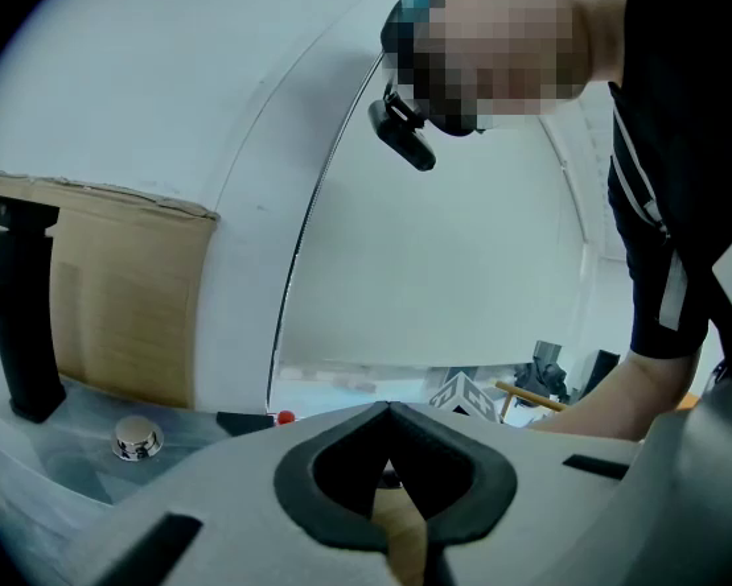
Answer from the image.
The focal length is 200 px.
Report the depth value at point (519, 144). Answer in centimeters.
~80.4 cm
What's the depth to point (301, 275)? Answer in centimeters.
~44.1 cm
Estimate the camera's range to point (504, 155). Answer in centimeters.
~73.1 cm
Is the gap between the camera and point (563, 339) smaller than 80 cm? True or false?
false
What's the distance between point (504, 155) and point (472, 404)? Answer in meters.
~1.120 m
